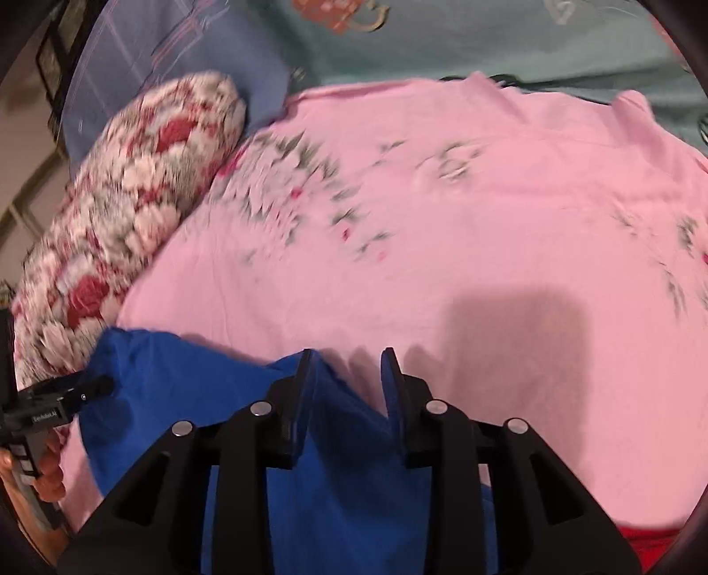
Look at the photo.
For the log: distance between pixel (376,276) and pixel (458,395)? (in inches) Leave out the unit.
3.8
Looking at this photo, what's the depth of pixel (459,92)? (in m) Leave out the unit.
0.280
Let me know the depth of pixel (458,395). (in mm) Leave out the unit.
131
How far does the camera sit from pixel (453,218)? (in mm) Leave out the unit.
193
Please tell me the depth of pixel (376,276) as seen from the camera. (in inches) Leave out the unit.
7.4
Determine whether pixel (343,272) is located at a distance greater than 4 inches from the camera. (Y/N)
Y
